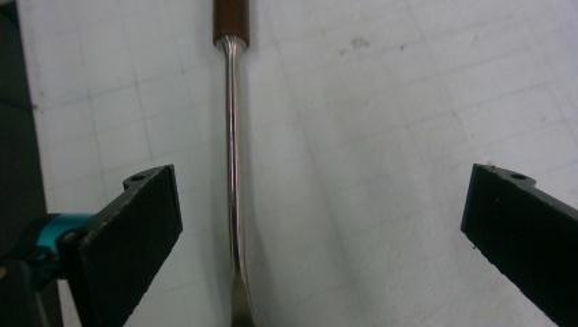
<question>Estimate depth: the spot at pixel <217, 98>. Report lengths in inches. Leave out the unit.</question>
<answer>5.6</answer>
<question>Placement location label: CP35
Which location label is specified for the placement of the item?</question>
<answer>The specified location label is CP35.</answer>
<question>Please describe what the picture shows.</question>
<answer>The picture shows a slender metal tool with a brown handle lying on a whitish, grid-lined surface between the two dark jaws of a gripper.</answer>
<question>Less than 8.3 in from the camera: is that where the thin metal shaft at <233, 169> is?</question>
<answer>Yes</answer>
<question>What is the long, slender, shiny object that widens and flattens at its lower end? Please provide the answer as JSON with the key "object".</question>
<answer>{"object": "metal hand tool resembling a spatula"}</answer>
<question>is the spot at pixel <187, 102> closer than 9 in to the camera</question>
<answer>Yes</answer>
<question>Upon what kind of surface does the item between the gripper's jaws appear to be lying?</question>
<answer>A pale surface with grid lines</answer>
